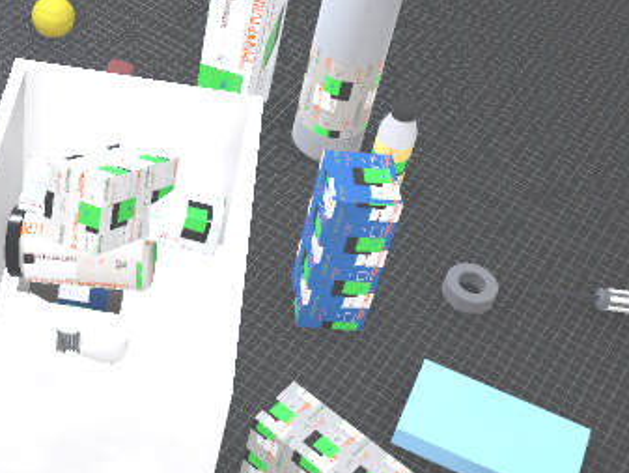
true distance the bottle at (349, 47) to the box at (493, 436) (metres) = 0.46
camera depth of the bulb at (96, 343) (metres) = 1.26
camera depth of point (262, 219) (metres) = 1.48
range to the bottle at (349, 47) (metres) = 1.44
